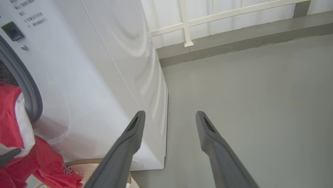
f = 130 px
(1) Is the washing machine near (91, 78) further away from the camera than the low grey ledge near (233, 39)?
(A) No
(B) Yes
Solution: (A) No
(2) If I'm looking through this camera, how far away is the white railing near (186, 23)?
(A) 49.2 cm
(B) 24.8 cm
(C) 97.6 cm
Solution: (C) 97.6 cm
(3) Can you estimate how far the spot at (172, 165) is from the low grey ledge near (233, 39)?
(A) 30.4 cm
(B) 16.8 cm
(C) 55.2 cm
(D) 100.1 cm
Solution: (D) 100.1 cm
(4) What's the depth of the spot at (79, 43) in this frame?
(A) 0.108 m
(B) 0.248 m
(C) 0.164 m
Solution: (C) 0.164 m
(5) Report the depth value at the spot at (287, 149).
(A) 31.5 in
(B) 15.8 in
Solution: (B) 15.8 in
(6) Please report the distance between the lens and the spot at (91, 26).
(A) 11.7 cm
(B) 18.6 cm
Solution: (B) 18.6 cm
